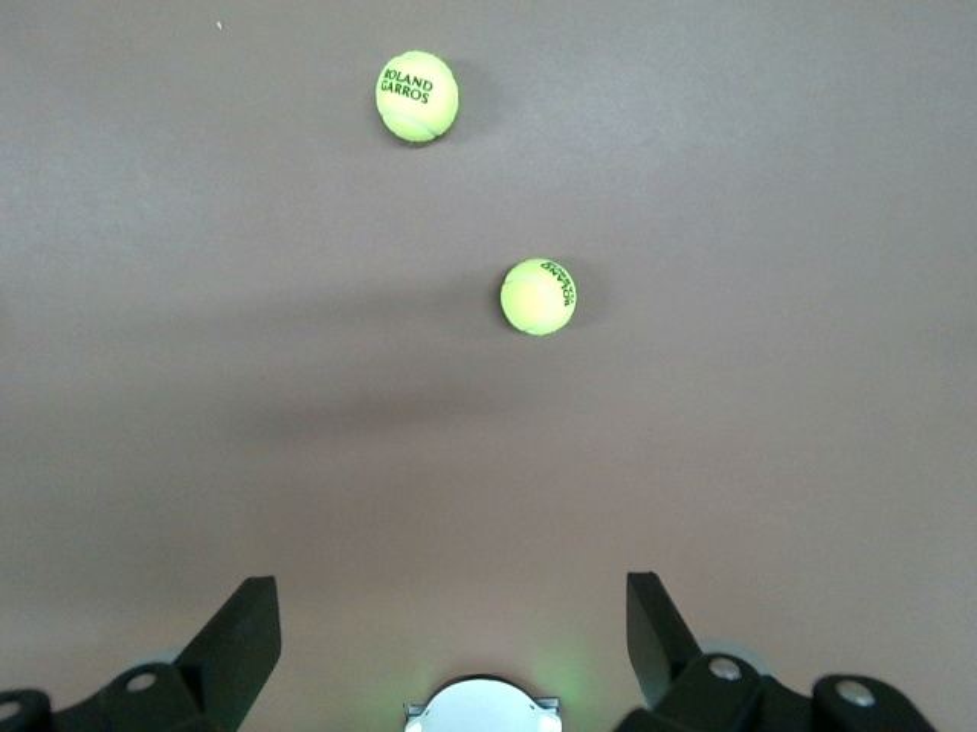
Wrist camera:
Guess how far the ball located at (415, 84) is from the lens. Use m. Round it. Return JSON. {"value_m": 0.46}
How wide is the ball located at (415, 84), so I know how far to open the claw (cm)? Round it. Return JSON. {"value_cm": 7}
